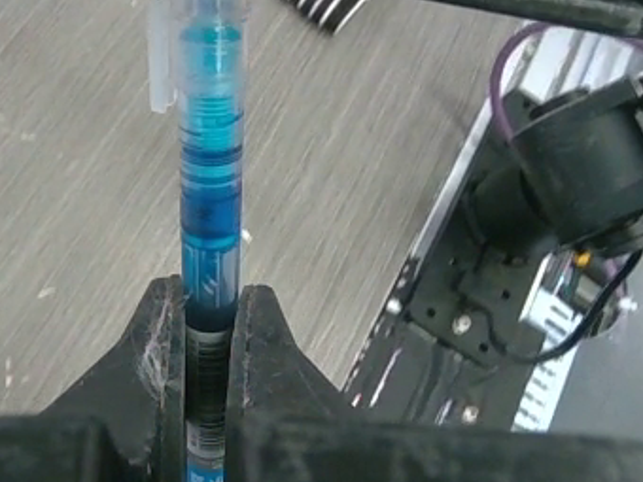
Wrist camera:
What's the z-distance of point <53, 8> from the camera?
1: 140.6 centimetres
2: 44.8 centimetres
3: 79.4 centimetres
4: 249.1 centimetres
2
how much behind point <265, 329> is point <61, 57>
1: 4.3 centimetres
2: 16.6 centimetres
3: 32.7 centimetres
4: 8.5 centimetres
3
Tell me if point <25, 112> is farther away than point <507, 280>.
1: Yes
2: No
2
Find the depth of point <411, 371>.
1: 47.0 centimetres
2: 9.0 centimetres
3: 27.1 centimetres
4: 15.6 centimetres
1
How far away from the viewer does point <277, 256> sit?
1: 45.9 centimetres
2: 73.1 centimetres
1
